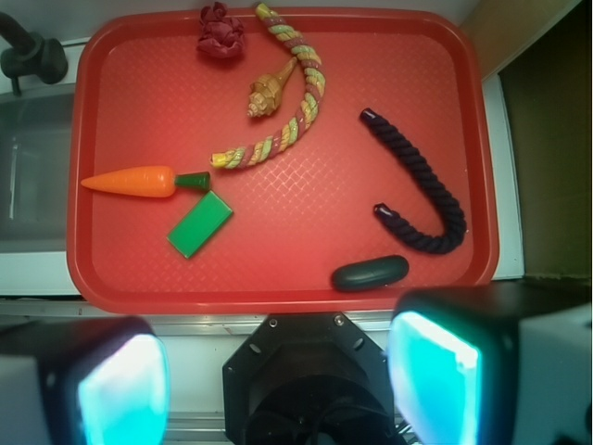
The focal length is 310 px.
[INFO] distance camera to the toy carrot at pixel (131, 183) (centimetres): 28
[INFO] the green block at pixel (200, 224) depth value (centimetres): 28
[INFO] the spot at (314, 208) distance from the green block at pixel (200, 224) (centimetres): 11
[INFO] the red paper at pixel (220, 31) range from camera (centimetres): 28
